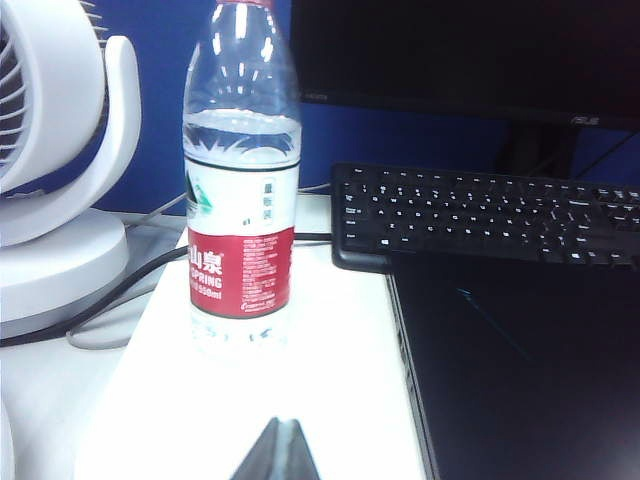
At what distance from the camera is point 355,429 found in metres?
0.239

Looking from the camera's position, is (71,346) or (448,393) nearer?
(448,393)

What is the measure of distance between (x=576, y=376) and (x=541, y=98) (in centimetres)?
29.9

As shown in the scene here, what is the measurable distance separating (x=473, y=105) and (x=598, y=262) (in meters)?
0.193

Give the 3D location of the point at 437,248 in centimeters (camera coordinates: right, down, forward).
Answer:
(10.1, 0.7, 42.2)

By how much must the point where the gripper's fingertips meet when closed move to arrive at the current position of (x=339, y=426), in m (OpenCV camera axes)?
(0.015, 0.060, 0.145)

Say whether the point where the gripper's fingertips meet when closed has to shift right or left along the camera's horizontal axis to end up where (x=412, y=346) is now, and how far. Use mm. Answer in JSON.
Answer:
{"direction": "right", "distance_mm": 60}

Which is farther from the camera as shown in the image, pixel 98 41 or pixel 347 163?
pixel 347 163

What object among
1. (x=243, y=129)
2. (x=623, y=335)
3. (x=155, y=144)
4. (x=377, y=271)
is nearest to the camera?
(x=243, y=129)

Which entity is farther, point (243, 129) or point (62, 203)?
point (62, 203)

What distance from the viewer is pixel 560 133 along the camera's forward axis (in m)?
0.524

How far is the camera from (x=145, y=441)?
0.727 feet

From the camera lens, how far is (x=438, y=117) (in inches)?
22.47

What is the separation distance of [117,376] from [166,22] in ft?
1.338

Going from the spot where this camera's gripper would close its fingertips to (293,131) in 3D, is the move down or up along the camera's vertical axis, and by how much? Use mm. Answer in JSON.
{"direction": "up", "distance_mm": 94}

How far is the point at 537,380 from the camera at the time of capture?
0.257 metres

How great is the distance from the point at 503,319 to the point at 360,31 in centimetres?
28.3

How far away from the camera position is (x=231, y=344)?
271 mm

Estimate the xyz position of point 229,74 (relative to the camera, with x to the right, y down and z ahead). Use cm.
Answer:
(-4.6, -7.8, 21.2)

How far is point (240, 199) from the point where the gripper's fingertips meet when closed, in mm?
153

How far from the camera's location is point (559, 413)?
0.773ft

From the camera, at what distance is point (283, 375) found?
27.2 cm

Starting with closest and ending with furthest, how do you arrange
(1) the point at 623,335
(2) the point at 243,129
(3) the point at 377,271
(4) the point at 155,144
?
(2) the point at 243,129
(1) the point at 623,335
(3) the point at 377,271
(4) the point at 155,144

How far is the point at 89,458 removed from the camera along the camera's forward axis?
8.23 inches

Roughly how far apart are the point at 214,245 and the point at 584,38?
403 millimetres

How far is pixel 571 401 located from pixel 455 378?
0.061 m

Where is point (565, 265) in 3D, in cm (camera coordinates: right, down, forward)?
(20.9, 2.1, 40.2)
